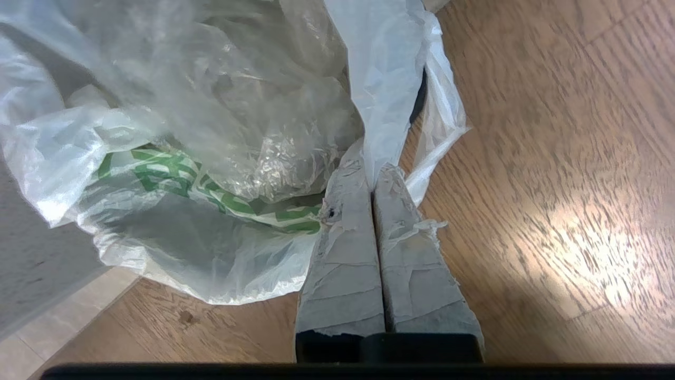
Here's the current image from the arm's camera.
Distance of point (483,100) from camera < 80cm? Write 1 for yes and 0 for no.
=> 1
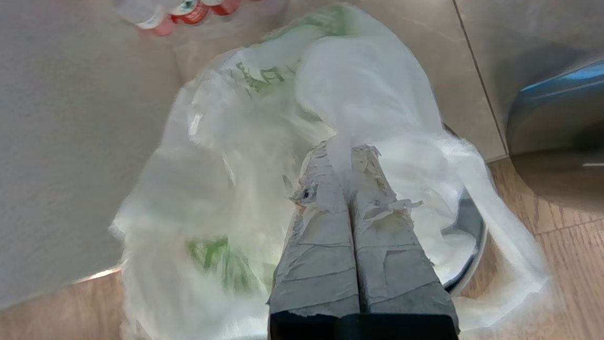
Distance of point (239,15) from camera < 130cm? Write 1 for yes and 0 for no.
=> 1
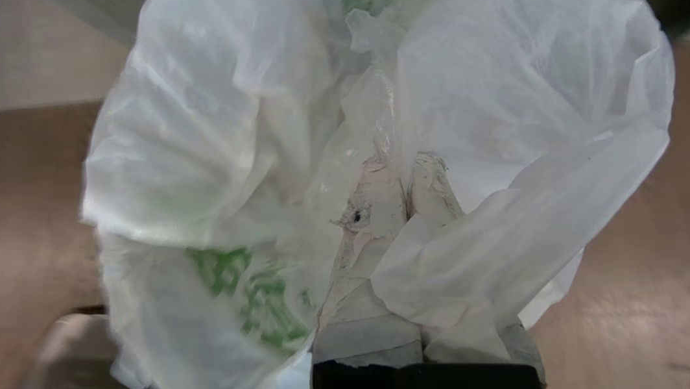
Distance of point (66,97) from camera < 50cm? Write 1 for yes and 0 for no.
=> 0
